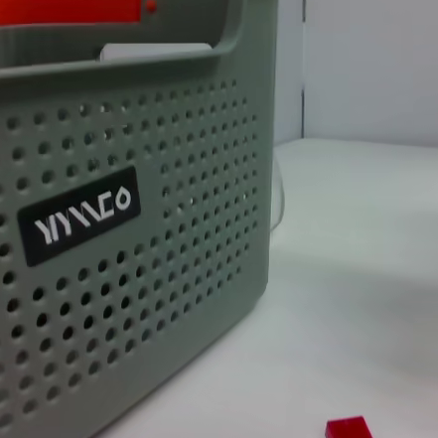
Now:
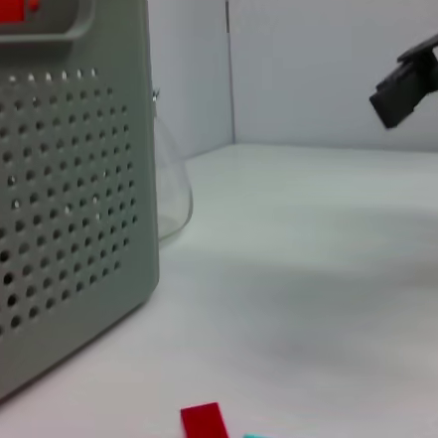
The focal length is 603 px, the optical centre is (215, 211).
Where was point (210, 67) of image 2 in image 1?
[284, 60]
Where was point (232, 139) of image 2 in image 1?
[302, 133]
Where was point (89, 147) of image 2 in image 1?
[225, 156]
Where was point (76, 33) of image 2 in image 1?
[227, 48]
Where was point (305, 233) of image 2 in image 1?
[400, 239]
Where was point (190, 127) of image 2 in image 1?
hidden
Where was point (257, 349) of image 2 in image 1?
[379, 361]
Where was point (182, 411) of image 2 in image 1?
[329, 423]
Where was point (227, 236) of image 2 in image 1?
[320, 238]
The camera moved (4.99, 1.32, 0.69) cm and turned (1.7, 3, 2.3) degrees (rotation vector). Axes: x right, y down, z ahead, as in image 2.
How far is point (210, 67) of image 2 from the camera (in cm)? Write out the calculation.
Same point in image 1: (284, 60)
Lens distortion: small
Without the rotation = (284, 60) rotated by (-1.7, -3, -2.3) degrees = (246, 78)
Parallax in x = 246 - 210 = 36 px
Pixels from centre = 246 - 215 = 31 px
Depth = (focal length × move right - pixels from centre × move ahead) / parallax = (603 × 4.99 - 31 × 0.69) / 36 = (3008.97 - 21.39) / 36 = 2987.58 / 36 = 83.0 cm
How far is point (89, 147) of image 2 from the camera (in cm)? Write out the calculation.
Same point in image 1: (225, 156)
Lens distortion: small
Without the rotation = (225, 156) rotated by (-1.7, -3, -2.3) degrees = (192, 174)
Parallax in x = 192 - 89 = 103 px
Pixels from centre = 192 - 215 = -23 px
Depth = (focal length × move right - pixels from centre × move ahead) / parallax = (603 × 4.99 - (-23) × 0.69) / 103 = (3008.97 - (-15.87)) / 103 = 3024.84 / 103 = 29.4 cm
